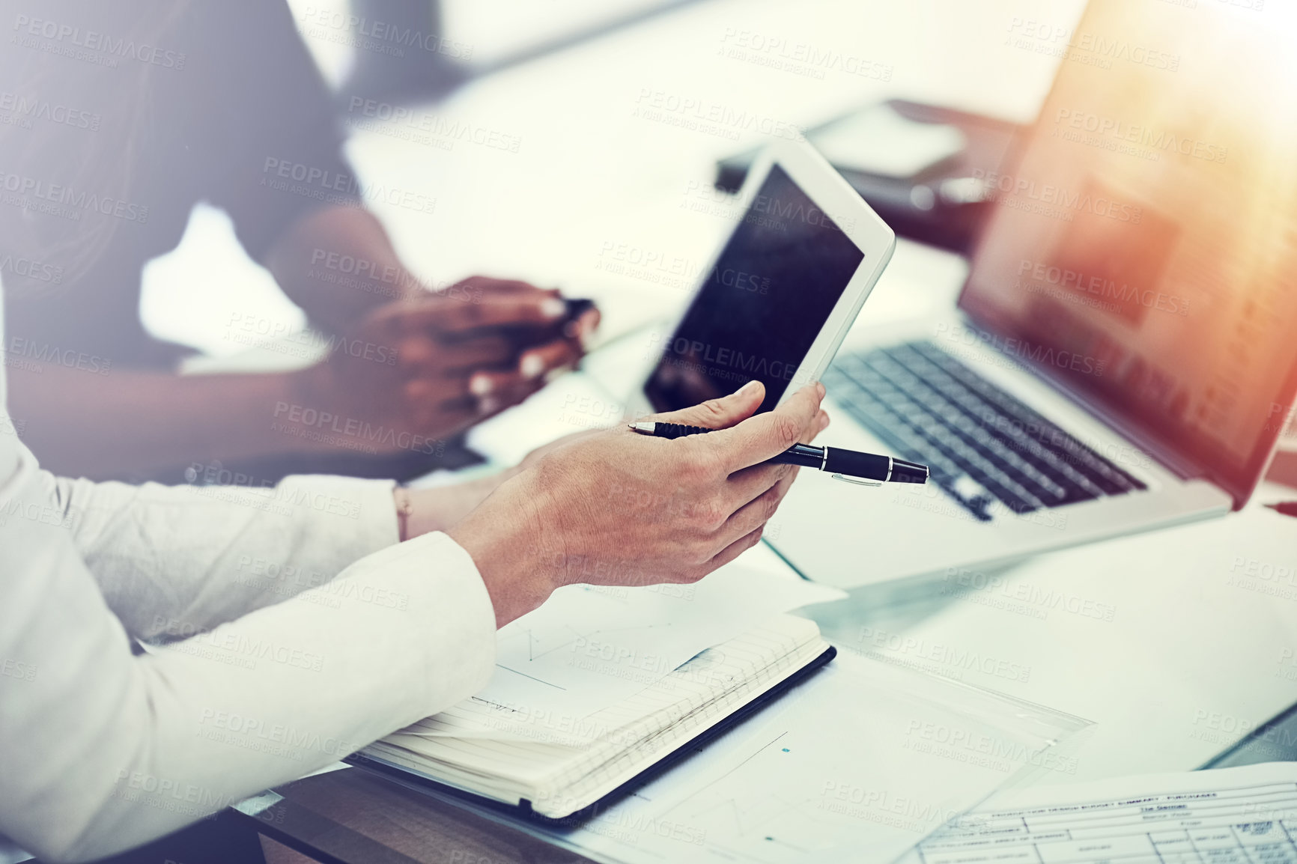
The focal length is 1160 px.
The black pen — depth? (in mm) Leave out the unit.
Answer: 498
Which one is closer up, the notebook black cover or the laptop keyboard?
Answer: notebook black cover
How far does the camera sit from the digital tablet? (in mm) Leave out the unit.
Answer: 566
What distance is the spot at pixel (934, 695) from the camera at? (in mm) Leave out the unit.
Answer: 464
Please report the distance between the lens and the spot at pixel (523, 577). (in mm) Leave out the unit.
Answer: 467
